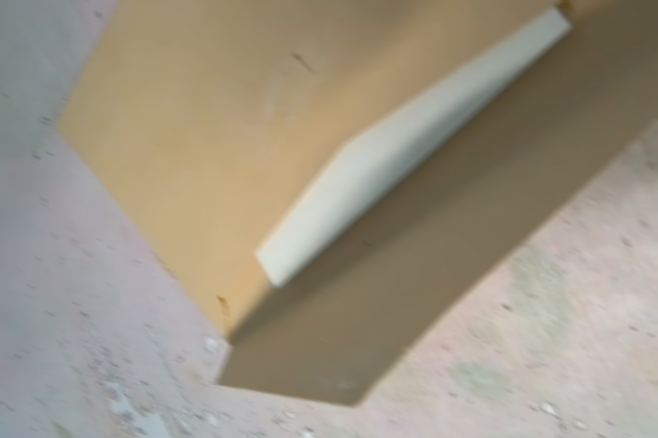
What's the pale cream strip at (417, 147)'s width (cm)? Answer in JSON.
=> {"value_cm": 1.5}
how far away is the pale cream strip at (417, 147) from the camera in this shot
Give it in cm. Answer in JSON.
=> {"value_cm": 14.9}
